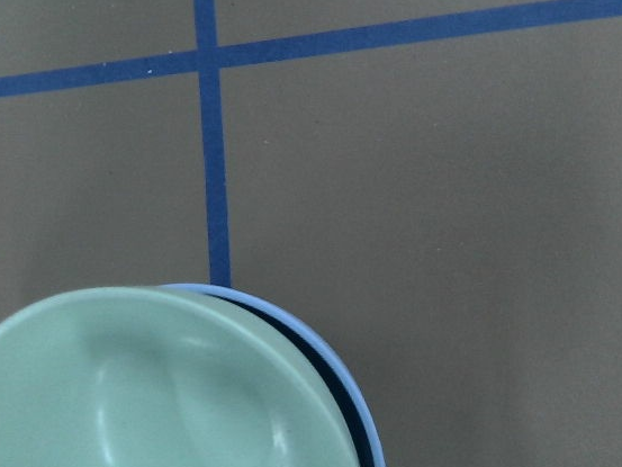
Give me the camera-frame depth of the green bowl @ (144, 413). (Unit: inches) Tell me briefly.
Looks like 7.8 inches.

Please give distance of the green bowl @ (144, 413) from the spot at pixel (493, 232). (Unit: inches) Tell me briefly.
Around 6.2 inches, point to point.

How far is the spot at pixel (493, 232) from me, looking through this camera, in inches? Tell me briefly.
About 8.5 inches.

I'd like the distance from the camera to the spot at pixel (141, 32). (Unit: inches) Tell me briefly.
9.7 inches or so.

